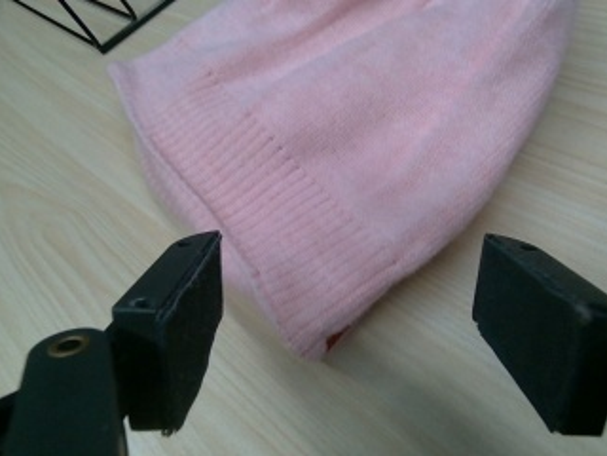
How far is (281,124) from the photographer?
0.172 metres

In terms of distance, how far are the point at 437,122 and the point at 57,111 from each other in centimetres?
23.1

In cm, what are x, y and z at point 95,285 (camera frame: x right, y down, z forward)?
(-9.1, 2.5, 18.2)

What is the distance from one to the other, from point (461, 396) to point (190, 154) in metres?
0.142

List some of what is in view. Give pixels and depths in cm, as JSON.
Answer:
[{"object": "beanie", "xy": [353, 143], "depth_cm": 16.8}]

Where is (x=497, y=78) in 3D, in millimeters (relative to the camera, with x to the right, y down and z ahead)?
(77, -59, 161)

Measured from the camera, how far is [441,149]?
156 mm

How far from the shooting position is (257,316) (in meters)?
0.157

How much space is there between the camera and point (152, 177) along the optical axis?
195 millimetres

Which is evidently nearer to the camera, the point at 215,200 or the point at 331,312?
the point at 331,312

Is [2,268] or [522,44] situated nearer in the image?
[522,44]

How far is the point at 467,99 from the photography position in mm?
161

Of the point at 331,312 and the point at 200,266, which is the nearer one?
the point at 200,266

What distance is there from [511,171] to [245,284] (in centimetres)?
11.4

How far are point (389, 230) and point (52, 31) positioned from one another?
0.322 meters

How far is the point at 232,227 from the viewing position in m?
0.164

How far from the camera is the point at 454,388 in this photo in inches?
5.08

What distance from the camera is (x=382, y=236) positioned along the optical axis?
0.477 feet
